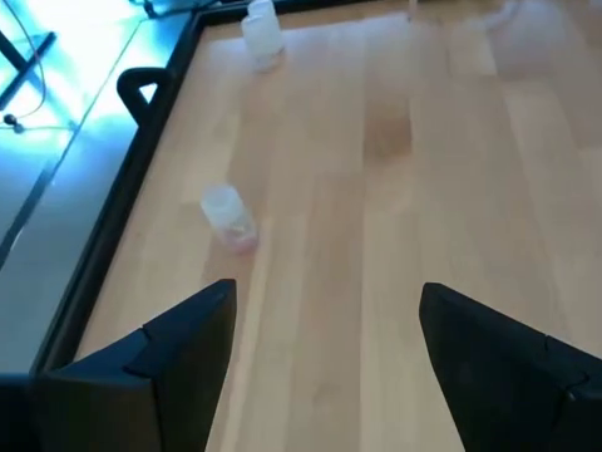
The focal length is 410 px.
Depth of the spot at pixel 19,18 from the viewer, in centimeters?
277.4 centimeters

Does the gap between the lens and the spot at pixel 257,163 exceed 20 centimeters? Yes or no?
Yes

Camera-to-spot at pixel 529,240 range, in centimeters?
32.3 centimeters

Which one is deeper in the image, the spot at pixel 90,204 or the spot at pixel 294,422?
The spot at pixel 90,204

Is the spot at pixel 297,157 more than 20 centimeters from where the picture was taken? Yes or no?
Yes

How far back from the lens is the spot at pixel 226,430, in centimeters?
28.5 centimeters

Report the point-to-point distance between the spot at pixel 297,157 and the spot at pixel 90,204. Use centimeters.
161.9 centimeters

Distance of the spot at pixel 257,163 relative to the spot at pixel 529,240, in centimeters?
26.4 centimeters

